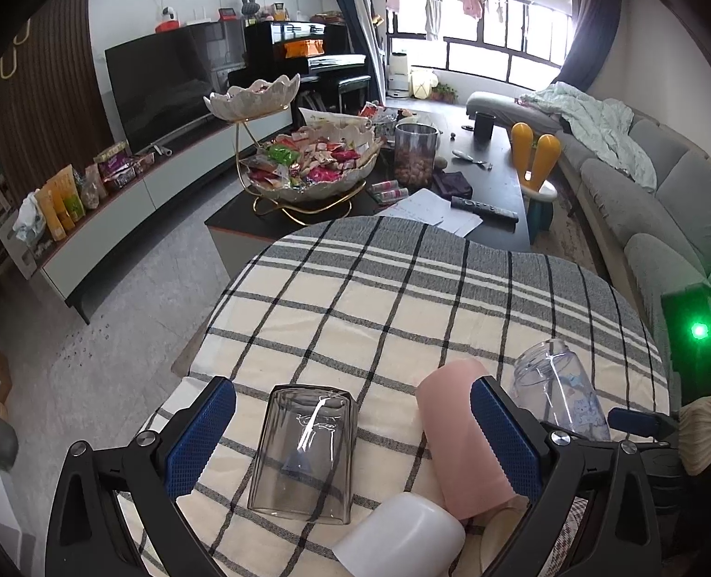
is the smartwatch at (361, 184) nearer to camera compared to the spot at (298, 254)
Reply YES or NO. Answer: I'd need a view that shows the smartwatch, and this one doesn't.
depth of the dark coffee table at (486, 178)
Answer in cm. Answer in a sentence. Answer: I'd say 70 centimeters.
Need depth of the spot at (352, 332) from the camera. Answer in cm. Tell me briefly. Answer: Close to 27 centimeters.
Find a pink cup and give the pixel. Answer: (463, 437)
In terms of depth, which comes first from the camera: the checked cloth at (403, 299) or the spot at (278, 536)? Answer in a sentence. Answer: That would be the spot at (278, 536).
